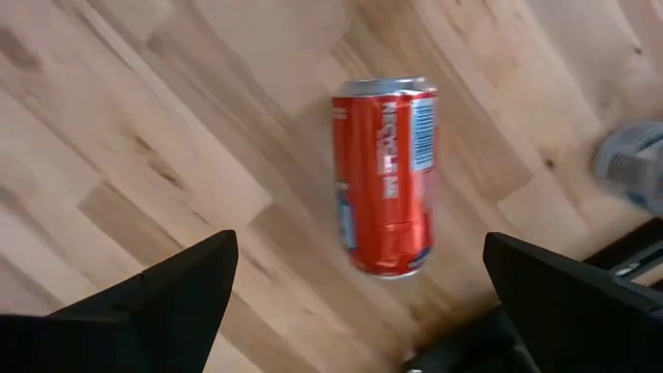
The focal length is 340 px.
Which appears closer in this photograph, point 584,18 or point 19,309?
point 584,18

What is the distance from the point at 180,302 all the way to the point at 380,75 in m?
0.204

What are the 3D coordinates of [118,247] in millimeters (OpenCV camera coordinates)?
(-190, 52, 287)

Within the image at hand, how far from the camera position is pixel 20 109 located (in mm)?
253

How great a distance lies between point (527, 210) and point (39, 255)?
1.363 feet

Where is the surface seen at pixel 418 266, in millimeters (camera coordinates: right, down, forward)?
(51, 52, 217)

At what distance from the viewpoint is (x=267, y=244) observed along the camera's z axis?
0.922 ft

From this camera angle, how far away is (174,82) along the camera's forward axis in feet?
0.798

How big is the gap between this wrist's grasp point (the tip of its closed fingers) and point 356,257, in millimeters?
114

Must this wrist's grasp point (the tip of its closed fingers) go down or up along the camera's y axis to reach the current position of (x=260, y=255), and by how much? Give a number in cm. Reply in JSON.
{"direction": "down", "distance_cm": 4.0}

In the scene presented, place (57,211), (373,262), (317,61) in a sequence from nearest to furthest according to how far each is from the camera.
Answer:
(373,262), (317,61), (57,211)

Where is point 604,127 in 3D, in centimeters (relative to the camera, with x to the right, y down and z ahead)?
(19.3, -4.3, 24.2)

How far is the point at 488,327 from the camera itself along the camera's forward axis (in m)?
0.276

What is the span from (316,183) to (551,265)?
0.647 feet

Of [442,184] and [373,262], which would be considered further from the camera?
[442,184]

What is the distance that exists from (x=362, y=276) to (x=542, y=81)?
7.92 inches

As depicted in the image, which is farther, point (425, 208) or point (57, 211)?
point (57, 211)

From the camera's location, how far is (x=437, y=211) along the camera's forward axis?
0.266m

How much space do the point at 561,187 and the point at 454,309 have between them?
0.133 m

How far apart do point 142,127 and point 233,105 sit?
7.4cm

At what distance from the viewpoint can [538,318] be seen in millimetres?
83

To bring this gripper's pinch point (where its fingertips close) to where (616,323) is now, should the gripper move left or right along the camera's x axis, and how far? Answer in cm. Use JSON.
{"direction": "right", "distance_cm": 4.2}

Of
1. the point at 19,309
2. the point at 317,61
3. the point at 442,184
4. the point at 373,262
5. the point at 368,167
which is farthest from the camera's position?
the point at 19,309

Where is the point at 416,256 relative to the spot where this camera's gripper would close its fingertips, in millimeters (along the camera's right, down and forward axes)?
(39, 25, 103)

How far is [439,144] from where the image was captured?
0.820 feet

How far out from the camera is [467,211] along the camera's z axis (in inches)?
10.45

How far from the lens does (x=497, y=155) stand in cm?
25.1
